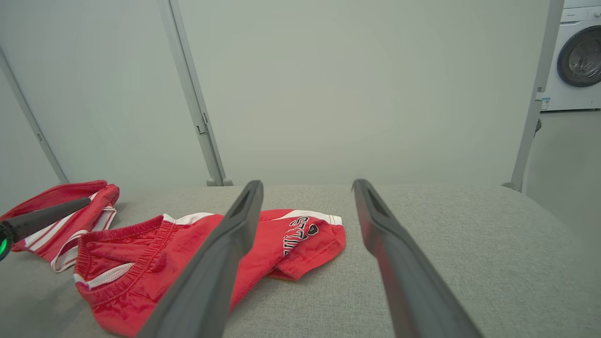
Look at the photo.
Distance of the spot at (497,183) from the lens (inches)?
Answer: It's 23.4 in away.
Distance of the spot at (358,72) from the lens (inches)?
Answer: It's 23.4 in away.
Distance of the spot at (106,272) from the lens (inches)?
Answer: It's 11.1 in away.
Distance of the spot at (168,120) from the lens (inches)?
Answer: It's 31.7 in away.
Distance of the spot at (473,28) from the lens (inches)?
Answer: It's 19.3 in away.
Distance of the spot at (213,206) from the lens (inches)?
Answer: It's 16.7 in away.
